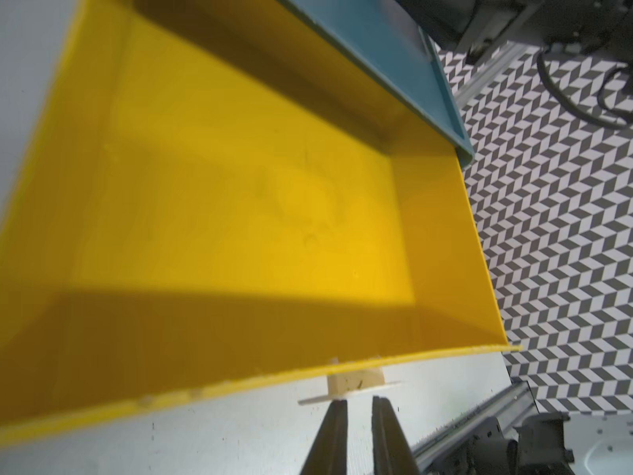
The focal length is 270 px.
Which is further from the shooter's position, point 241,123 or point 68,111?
point 241,123

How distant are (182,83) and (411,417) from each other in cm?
41.5

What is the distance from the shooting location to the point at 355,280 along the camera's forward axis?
0.160 metres

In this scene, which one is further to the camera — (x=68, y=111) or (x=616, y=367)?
(x=616, y=367)

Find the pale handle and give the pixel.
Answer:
[355,380]

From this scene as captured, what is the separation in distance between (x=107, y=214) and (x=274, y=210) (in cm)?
6.9

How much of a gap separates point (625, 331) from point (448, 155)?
1.976 feet

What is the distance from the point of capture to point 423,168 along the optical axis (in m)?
0.192

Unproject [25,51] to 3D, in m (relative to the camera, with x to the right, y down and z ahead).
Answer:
(-0.256, -0.154, 0.257)

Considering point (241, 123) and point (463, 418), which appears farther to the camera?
point (463, 418)

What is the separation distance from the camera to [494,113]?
2.151 feet

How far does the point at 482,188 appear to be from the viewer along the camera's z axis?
2.204 feet

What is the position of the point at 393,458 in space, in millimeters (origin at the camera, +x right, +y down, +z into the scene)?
(18, 49, 60)

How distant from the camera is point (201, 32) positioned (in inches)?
5.98

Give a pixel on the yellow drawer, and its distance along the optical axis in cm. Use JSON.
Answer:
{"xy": [232, 206], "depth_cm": 13.2}

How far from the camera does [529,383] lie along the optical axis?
562 mm

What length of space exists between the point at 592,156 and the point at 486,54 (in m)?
0.543

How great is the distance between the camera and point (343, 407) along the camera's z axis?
8.0cm

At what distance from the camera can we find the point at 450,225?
0.564 ft
